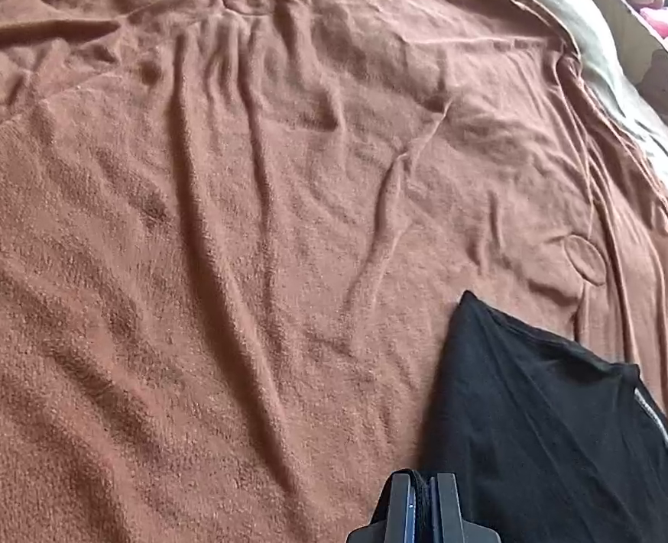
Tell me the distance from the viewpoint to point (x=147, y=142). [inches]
Roughly 10 inches
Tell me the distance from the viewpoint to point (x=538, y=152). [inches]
Roughly 17 inches
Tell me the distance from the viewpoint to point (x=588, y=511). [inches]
Roughly 9 inches
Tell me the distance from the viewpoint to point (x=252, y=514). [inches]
Roughly 6 inches
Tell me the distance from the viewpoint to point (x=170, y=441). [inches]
Roughly 6 inches
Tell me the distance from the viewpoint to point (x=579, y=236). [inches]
Roughly 16 inches
